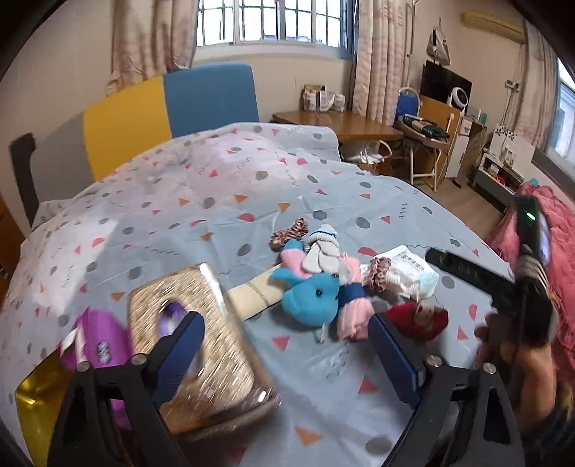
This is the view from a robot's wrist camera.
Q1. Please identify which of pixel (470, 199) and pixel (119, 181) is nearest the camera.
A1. pixel (119, 181)

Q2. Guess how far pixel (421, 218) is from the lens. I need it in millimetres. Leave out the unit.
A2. 457

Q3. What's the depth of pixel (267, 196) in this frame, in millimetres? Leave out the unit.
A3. 461

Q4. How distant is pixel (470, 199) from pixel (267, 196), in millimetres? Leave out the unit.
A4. 2188

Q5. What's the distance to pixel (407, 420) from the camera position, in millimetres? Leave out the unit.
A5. 182

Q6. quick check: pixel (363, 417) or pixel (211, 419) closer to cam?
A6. pixel (211, 419)

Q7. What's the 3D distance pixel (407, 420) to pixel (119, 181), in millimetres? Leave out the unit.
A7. 997

